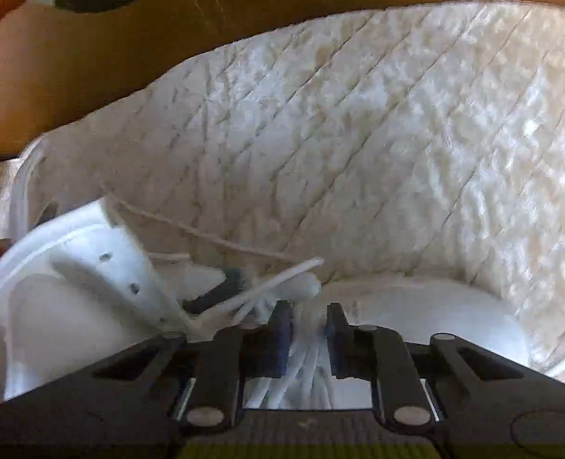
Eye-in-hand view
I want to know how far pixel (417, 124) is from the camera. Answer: Close to 27.6 cm.
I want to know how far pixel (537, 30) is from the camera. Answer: Close to 27.0 cm.
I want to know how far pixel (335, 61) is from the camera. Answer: Close to 31.6 cm.
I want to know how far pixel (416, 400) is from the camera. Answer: Close to 5.9 cm.
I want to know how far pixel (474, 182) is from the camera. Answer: Close to 24.8 cm.
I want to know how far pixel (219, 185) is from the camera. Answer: Close to 30.9 cm.
